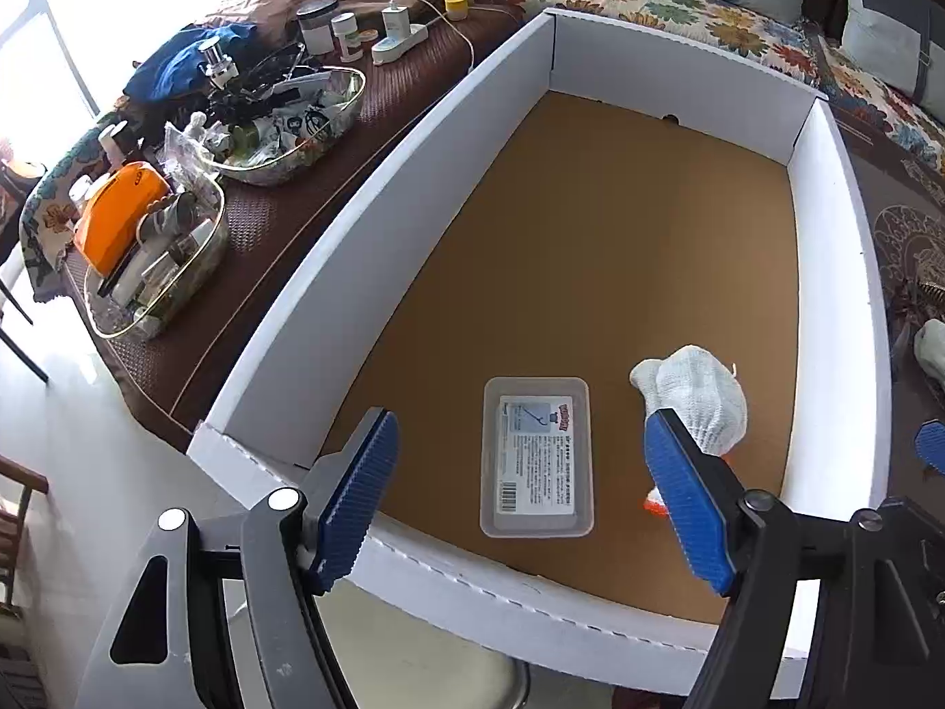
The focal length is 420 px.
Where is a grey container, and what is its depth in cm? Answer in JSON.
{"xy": [533, 493], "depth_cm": 20.1}
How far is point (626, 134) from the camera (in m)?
0.399
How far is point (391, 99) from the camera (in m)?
0.569
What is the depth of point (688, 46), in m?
0.336
